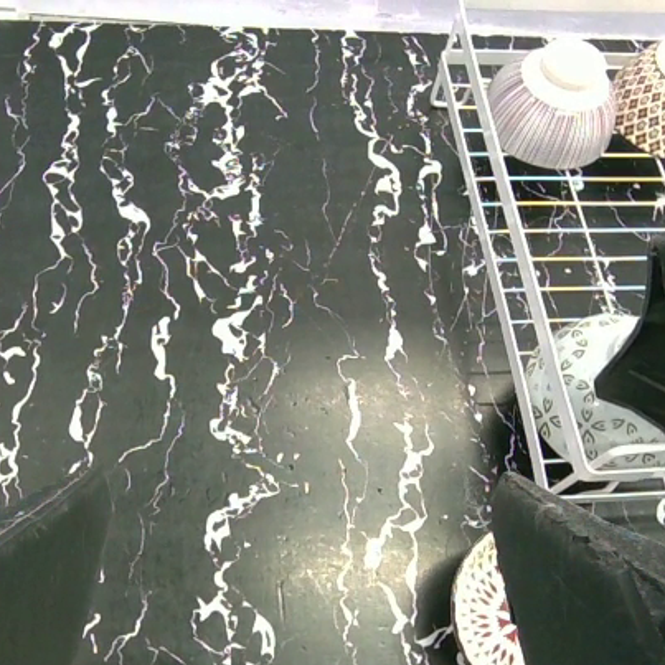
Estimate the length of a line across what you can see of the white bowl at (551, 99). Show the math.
Real span ≈ 9.1 cm
Opposite edges: (540, 51), (566, 168)
Apparent span = √((566 - 540)² + (168 - 51)²) = 120 px
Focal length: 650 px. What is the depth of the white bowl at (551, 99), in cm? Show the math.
Distance = focal length · real span / apparent span = 650 · 9.1 / 120 = 49.3 cm
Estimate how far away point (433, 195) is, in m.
0.562
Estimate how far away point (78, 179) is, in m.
0.544
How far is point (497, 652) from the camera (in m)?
0.365
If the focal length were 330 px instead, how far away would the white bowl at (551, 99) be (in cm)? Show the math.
Distance = focal length · real span / apparent span = 330 · 9.1 / 120 = 25.0 cm
